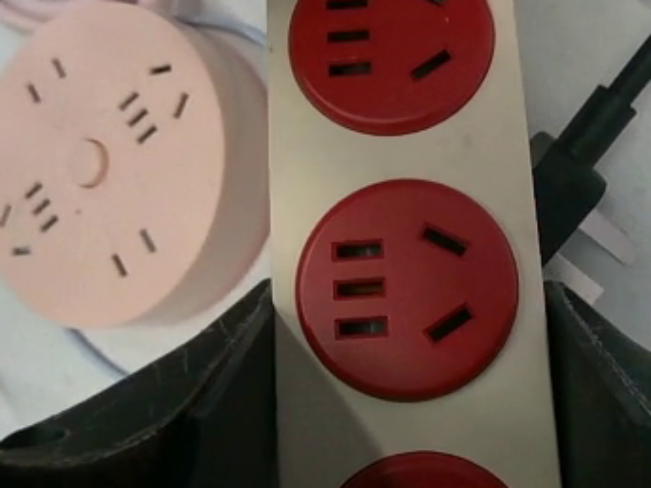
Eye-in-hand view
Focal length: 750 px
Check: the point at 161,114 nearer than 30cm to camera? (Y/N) Y.
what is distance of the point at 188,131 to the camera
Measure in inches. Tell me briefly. The point at 188,131 is at a depth of 9in.
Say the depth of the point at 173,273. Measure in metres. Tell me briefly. In camera coordinates, the point at 173,273 has a depth of 0.22m.
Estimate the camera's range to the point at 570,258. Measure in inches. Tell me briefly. Along the camera's viewing axis, the point at 570,258 is 8in out.
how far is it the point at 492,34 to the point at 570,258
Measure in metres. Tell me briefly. The straight-line distance between the point at 492,34 and the point at 570,258 is 0.09m.
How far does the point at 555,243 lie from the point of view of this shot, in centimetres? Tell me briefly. The point at 555,243 has a depth from the camera of 17cm.
